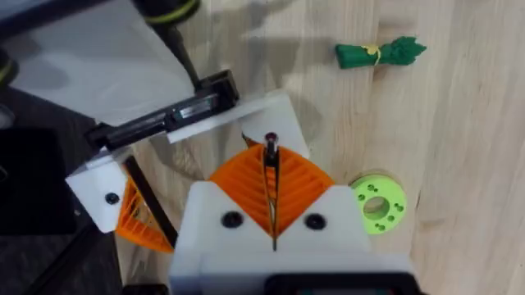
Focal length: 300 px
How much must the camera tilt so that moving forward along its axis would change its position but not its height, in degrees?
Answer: ~71°
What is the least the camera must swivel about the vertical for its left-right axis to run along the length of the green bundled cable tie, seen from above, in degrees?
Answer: ~3°
